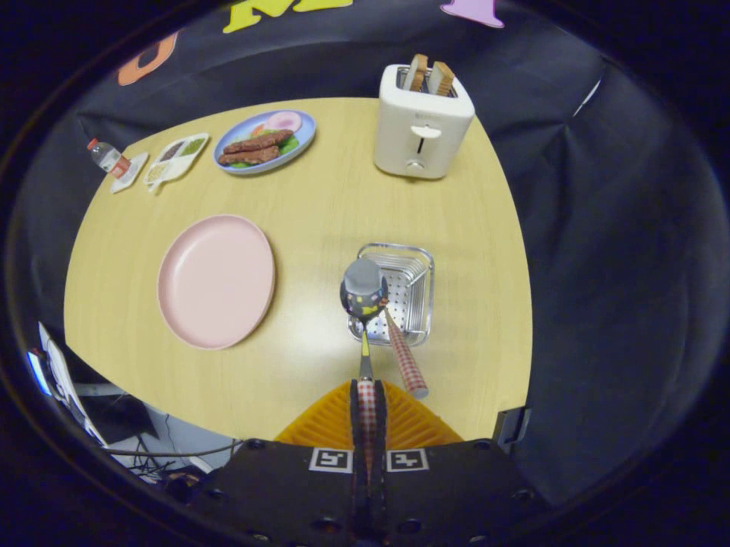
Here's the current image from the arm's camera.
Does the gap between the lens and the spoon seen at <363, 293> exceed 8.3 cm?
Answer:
Yes
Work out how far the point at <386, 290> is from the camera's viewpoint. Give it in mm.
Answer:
188 mm
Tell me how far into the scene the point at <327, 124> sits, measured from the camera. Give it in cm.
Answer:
41.8 cm
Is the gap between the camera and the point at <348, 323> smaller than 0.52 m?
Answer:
Yes
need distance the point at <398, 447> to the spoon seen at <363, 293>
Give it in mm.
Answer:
125 mm
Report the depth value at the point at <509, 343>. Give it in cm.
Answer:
30.0 cm
